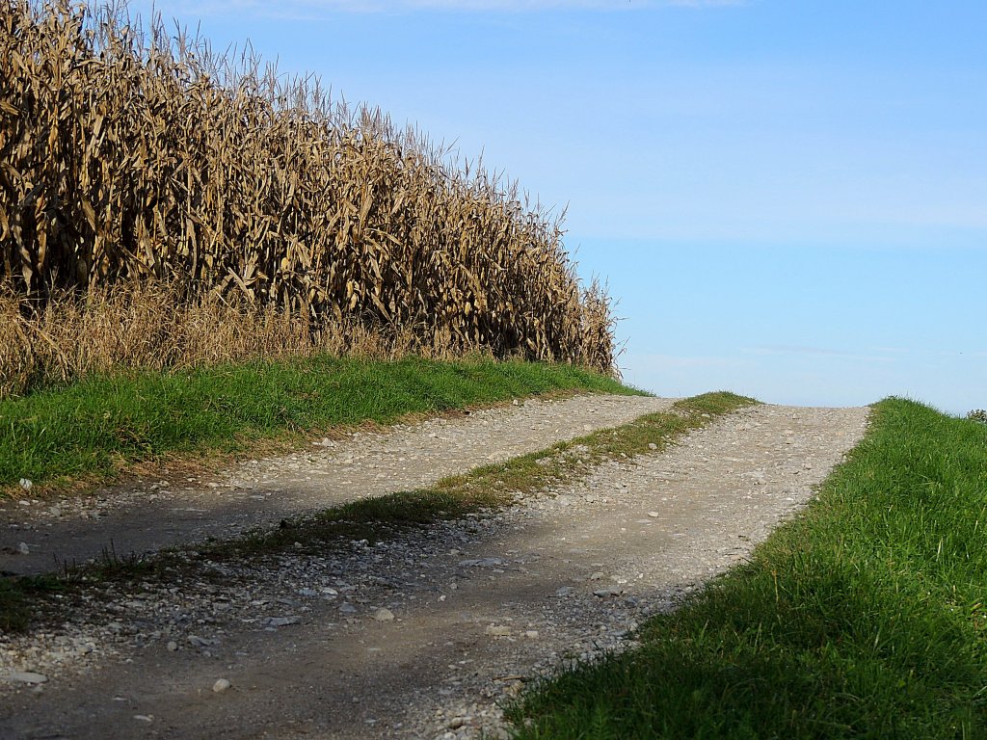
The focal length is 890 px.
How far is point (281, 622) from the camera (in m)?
5.086
